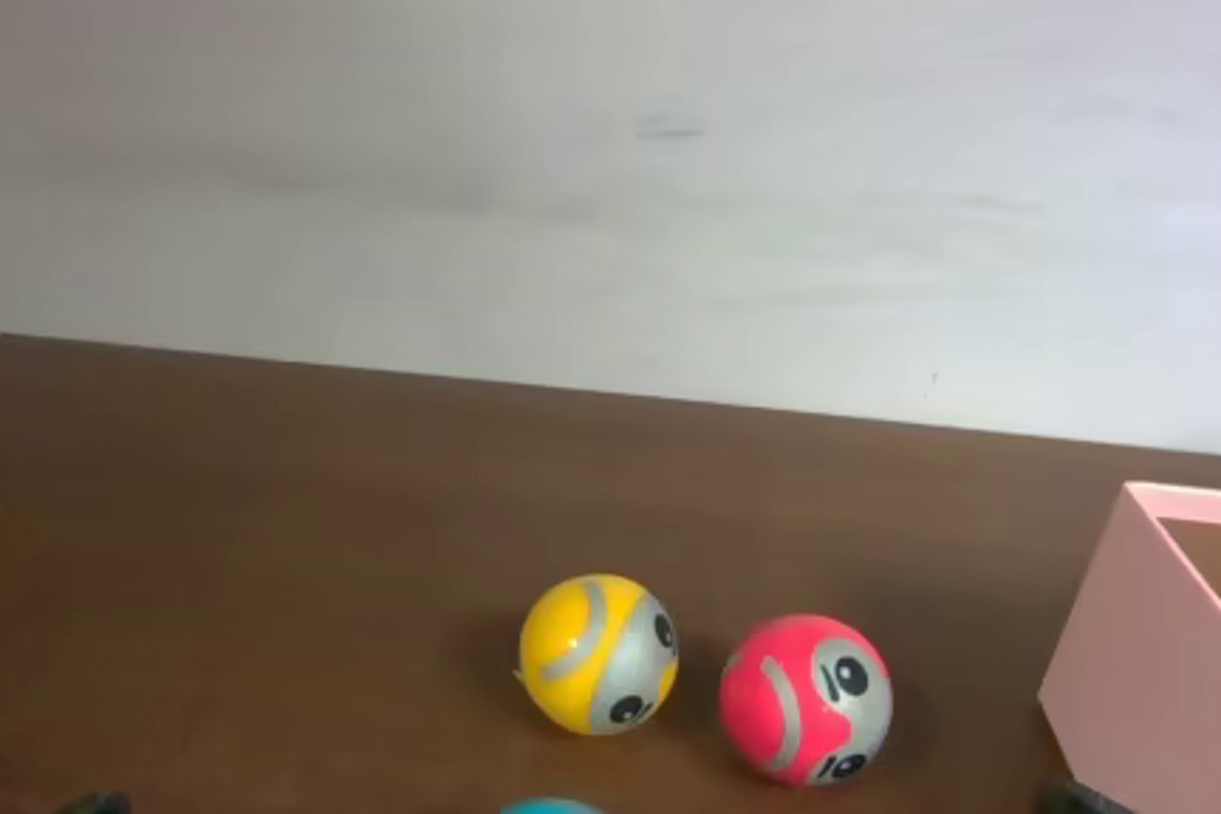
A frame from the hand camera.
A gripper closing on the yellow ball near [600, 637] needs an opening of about 5.7 cm.
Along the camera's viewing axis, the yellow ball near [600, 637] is 32.1 cm out.
